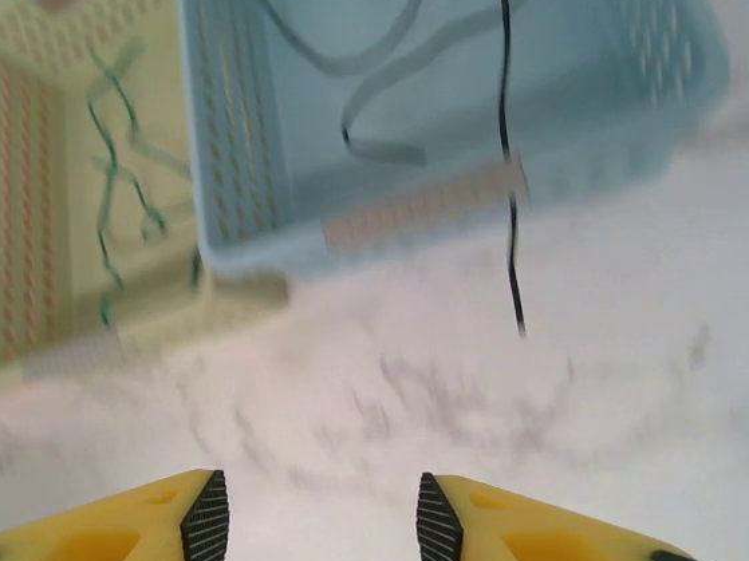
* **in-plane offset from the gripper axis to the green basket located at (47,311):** 20.8 centimeters to the left; 11.1 centimeters down
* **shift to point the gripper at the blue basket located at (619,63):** 14.0 centimeters to the right; 6.3 centimeters up
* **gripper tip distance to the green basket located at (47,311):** 36.6 centimeters
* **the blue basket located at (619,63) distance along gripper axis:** 20.5 centimeters
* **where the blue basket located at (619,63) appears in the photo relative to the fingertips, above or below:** above
